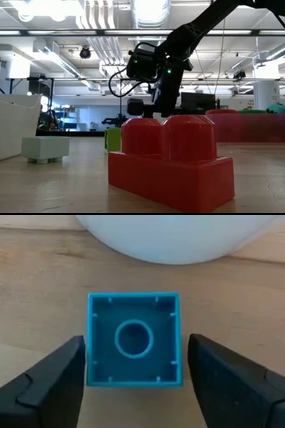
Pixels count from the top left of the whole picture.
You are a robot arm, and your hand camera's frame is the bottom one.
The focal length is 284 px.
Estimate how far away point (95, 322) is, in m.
0.097
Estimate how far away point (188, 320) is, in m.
0.119
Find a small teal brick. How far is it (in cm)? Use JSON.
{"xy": [135, 338], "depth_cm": 9.7}
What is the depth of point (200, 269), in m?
0.123
